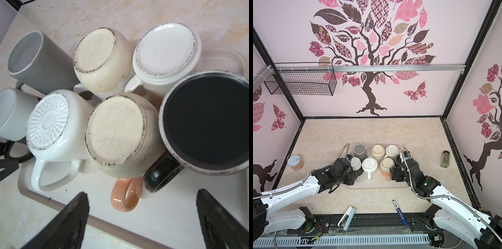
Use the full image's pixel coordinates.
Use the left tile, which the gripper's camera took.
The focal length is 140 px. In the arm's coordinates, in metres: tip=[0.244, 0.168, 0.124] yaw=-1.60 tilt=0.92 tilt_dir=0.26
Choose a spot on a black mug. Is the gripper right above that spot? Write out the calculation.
Black mug: pixel (215, 121)
Going straight down, the gripper lands at: (155, 193)
Error right in the image ≈ 0.057 m
Error up in the image ≈ 0.049 m
Image right, in the arm's axes = (cos(yaw), sin(yaw)) = (cos(-1.60), sin(-1.60)) = (-0.029, -1.000)
Image up, in the arm's axes = (-sin(yaw), cos(yaw)) = (1.000, -0.029)
Move = error right × image right + error up × image up = 0.057 × (-0.029, -1.000) + 0.049 × (1.000, -0.029) = (0.047, -0.058) m
Goal = tip + move = (0.244, 0.168) + (0.047, -0.058) = (0.291, 0.110) m
Distance to move = √(0.047² + (-0.058)²) = 0.075 m
Lined up (within 0.02 m)? 0.075 ≥ 0.02, so no
